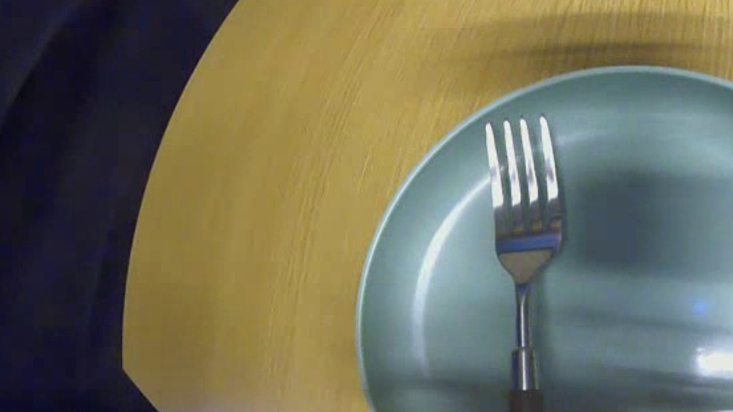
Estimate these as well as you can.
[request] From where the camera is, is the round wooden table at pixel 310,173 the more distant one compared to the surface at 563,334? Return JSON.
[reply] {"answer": true}
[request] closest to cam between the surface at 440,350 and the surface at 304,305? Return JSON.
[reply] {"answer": "surface at 440,350"}
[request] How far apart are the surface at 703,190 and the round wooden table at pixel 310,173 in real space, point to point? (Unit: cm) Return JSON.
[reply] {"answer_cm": 20.8}
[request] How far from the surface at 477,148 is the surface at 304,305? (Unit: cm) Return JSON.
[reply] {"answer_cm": 13.5}
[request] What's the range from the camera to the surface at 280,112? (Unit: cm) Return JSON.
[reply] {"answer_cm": 31.0}
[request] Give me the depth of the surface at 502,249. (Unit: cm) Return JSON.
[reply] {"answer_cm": 15.8}
